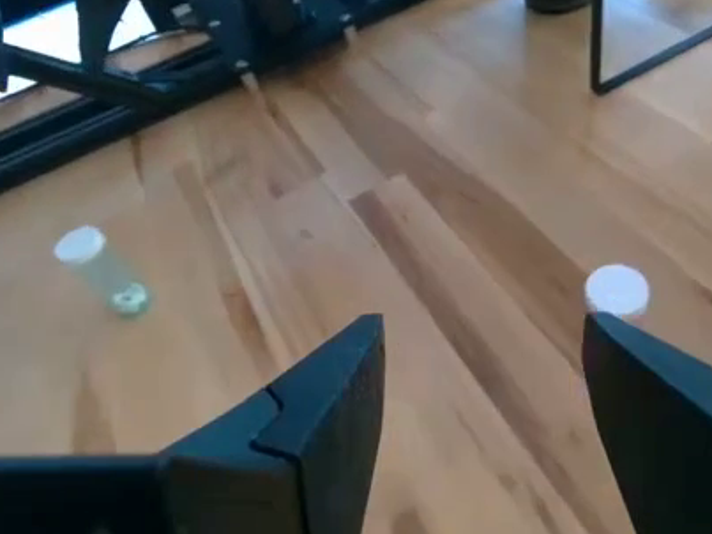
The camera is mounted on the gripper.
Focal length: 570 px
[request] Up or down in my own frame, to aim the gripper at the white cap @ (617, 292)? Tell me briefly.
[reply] It's down.
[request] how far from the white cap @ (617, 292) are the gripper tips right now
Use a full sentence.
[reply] Distance from the claw tips to the white cap @ (617, 292) is estimated at 0.151 metres.
